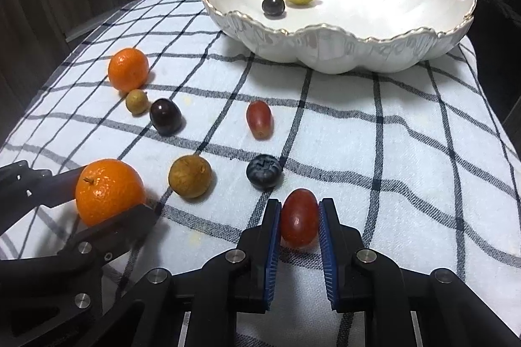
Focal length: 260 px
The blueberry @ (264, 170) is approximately 0.8 in in width.
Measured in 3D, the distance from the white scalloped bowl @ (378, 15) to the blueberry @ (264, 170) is 10.0 in.
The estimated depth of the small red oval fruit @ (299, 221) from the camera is 4.4 in.
